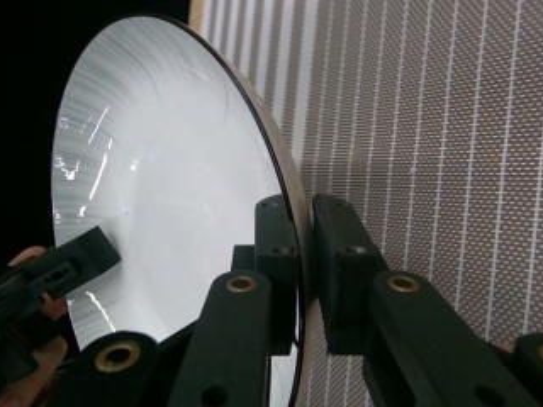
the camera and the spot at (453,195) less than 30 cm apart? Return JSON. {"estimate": true}
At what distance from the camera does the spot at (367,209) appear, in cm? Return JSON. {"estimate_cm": 19.6}
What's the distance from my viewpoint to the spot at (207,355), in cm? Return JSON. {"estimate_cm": 5.4}
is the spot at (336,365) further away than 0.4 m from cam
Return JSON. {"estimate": false}
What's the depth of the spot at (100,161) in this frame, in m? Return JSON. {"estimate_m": 0.203}
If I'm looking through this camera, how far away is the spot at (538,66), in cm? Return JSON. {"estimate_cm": 14.3}
